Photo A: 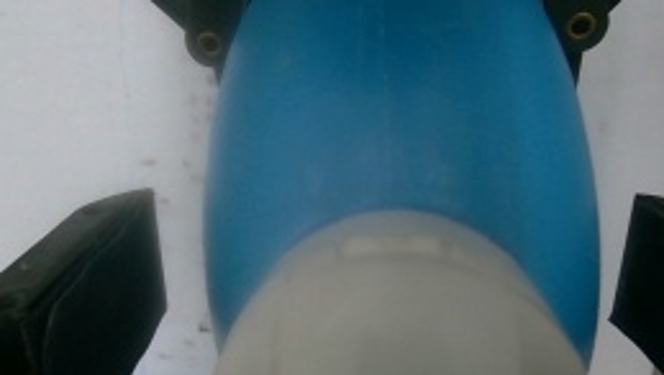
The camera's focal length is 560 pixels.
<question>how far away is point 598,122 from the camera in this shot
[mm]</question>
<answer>289 millimetres</answer>
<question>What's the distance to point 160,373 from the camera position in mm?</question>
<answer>338 millimetres</answer>
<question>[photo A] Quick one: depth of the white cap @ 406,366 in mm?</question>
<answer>35 millimetres</answer>
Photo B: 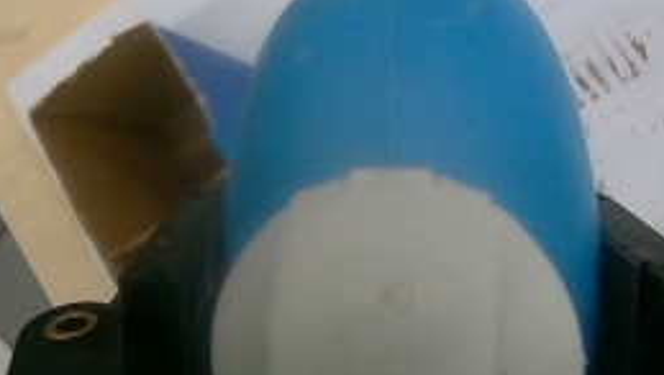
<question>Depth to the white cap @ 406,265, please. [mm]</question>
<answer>61 millimetres</answer>
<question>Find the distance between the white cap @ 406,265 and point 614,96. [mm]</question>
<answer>409 millimetres</answer>
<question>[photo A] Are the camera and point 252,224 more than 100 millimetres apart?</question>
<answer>no</answer>
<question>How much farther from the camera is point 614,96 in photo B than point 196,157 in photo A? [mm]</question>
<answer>93 millimetres</answer>
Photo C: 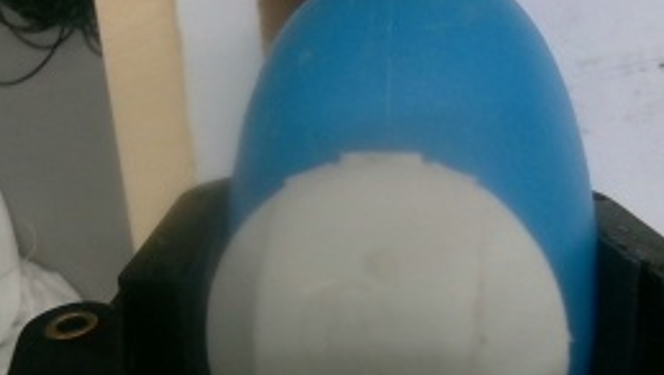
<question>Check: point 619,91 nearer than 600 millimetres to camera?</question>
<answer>yes</answer>
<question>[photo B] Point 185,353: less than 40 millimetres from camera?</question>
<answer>no</answer>
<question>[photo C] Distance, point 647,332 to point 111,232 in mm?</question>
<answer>1320 millimetres</answer>
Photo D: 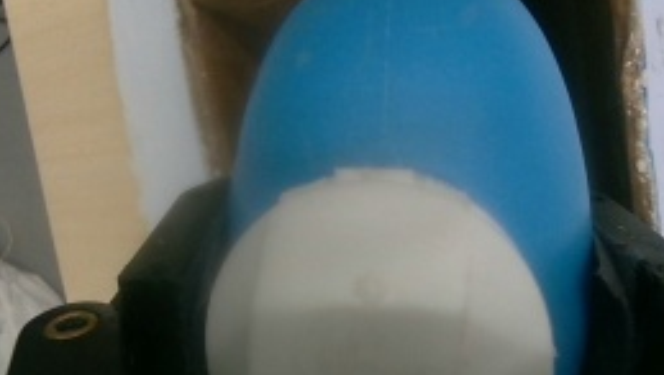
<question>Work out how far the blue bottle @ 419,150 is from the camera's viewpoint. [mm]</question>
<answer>70 millimetres</answer>
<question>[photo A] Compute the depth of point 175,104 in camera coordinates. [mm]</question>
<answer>313 millimetres</answer>
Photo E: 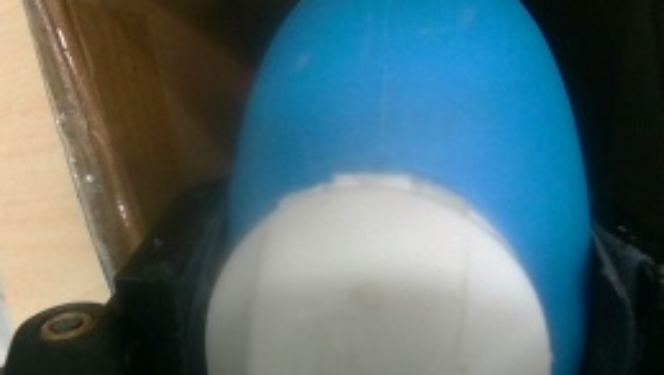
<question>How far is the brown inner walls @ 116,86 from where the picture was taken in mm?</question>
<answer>98 millimetres</answer>
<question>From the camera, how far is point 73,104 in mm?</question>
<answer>89 millimetres</answer>
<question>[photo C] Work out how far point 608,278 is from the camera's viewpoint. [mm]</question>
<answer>82 millimetres</answer>
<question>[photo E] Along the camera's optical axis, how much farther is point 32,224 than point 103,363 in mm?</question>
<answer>243 millimetres</answer>
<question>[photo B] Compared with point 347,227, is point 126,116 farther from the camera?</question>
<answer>yes</answer>
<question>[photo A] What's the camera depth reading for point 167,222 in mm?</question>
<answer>324 millimetres</answer>
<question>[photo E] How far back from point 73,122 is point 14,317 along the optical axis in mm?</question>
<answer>231 millimetres</answer>
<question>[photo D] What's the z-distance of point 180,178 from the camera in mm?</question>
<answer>330 millimetres</answer>
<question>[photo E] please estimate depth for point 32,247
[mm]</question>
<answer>310 millimetres</answer>
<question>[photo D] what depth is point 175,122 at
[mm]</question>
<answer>326 millimetres</answer>
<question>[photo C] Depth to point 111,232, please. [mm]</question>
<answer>1272 millimetres</answer>
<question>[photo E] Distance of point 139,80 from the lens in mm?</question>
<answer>105 millimetres</answer>
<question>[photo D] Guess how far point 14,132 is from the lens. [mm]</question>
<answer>1156 millimetres</answer>
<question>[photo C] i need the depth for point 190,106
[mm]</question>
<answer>489 millimetres</answer>
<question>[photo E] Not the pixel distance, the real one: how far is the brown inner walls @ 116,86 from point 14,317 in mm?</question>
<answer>282 millimetres</answer>
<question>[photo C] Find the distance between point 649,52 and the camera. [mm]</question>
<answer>399 millimetres</answer>
